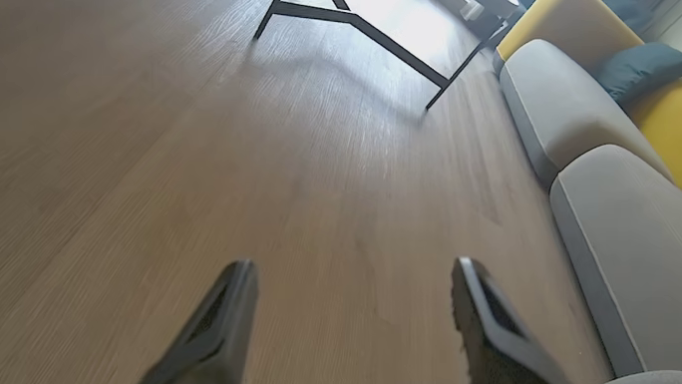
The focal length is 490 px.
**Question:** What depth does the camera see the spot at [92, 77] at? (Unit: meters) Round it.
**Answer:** 0.89

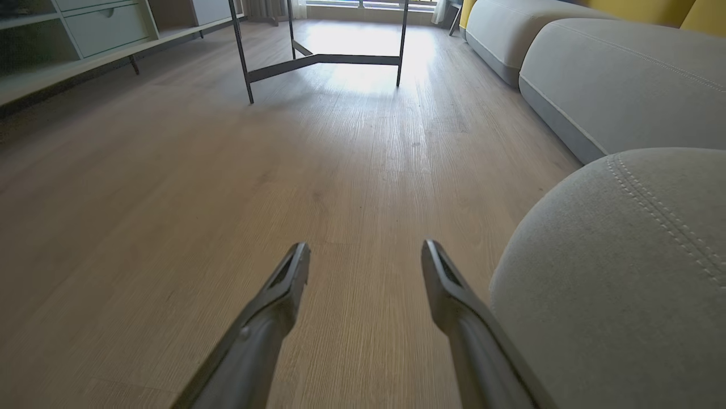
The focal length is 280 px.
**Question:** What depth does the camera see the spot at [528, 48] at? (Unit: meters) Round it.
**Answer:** 1.21

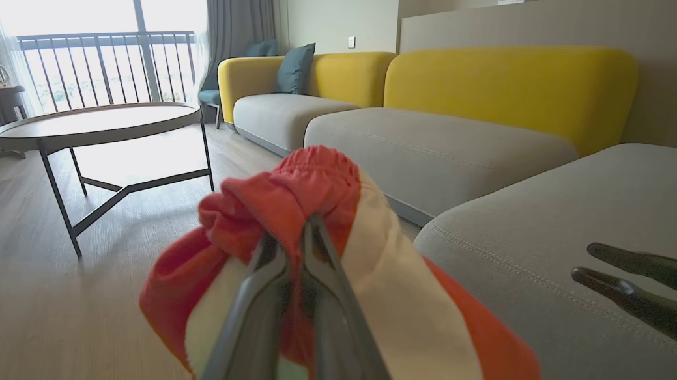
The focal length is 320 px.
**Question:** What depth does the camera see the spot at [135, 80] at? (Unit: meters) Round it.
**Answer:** 3.09

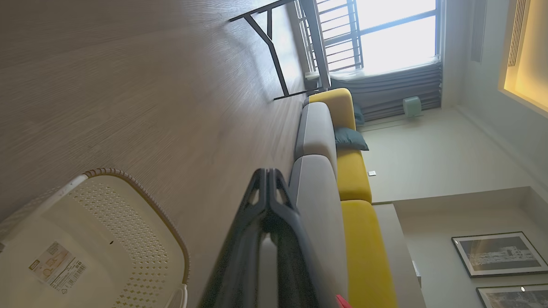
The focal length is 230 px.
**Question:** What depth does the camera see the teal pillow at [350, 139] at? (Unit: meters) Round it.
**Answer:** 2.75

